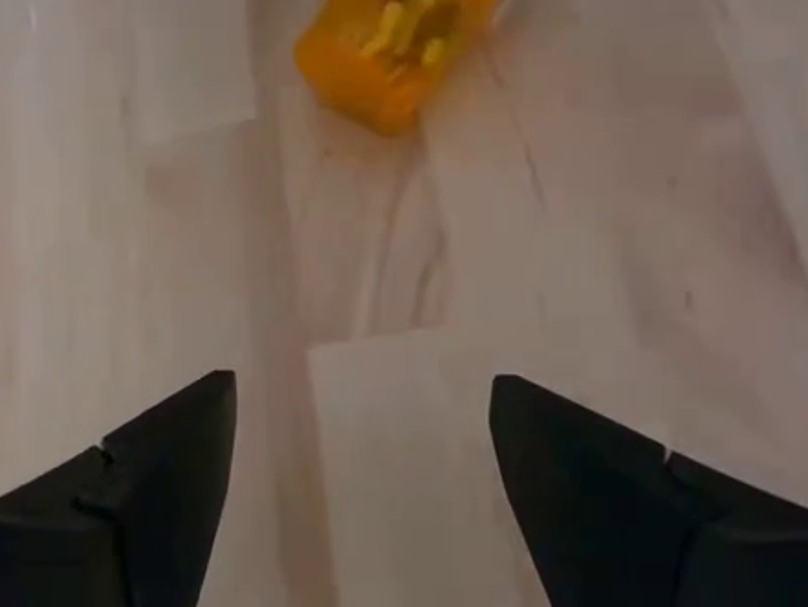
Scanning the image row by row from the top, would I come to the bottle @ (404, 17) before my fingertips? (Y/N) Y
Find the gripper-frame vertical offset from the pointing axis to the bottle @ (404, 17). up 0.076 meters
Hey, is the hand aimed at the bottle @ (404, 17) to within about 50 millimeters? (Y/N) N
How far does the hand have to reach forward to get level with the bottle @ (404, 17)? 0.100 meters
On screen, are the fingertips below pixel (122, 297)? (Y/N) Y
